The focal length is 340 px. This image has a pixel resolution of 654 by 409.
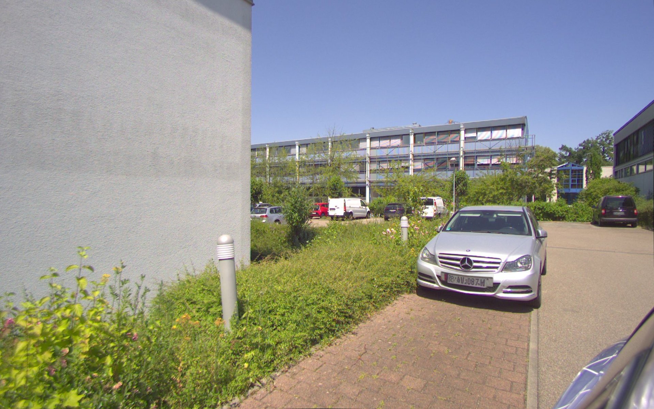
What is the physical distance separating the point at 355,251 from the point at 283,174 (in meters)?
47.9

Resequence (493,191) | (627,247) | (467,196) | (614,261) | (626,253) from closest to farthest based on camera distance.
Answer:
(614,261), (626,253), (627,247), (493,191), (467,196)

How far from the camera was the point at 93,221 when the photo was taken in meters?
5.84

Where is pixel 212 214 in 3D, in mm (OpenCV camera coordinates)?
(-2542, 300, 7771)

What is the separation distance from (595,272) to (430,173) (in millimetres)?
28365

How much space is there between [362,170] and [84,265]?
42.1m

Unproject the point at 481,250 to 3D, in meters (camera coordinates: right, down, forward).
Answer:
(2.28, 0.68, 4.86)

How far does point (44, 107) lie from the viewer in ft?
17.2

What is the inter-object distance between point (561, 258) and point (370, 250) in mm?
5832

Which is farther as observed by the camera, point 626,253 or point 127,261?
point 626,253

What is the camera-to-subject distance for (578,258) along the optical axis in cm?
906

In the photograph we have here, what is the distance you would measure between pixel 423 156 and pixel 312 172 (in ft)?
45.2

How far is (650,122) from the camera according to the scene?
30.0 meters

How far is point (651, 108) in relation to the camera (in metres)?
29.5

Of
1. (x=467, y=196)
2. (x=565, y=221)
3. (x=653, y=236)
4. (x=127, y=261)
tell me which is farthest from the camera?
(x=467, y=196)

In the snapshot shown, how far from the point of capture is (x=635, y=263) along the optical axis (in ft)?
27.2

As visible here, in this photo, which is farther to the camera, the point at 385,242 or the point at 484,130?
the point at 484,130

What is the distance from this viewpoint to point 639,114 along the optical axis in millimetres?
32788

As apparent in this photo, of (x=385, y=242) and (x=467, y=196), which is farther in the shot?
(x=467, y=196)

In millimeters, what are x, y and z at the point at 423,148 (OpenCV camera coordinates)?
(12357, -6131, 41581)

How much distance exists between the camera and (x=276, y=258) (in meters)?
14.3

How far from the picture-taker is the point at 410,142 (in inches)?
1643

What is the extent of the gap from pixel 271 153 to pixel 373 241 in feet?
131
